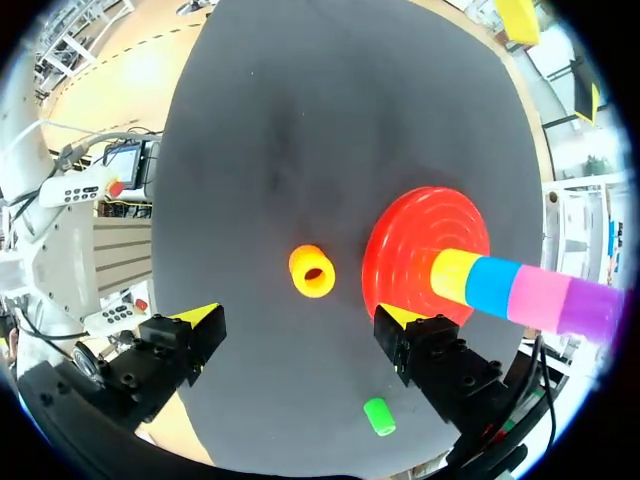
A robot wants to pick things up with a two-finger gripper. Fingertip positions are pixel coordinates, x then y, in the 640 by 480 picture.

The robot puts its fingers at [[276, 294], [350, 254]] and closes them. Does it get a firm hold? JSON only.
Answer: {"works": true}

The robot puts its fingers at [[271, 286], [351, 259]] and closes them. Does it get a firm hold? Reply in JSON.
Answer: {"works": true}

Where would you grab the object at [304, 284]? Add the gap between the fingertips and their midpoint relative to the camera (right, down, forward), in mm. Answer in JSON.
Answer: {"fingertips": [[281, 280], [337, 253]], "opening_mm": 48, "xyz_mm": [1, 26, 162]}

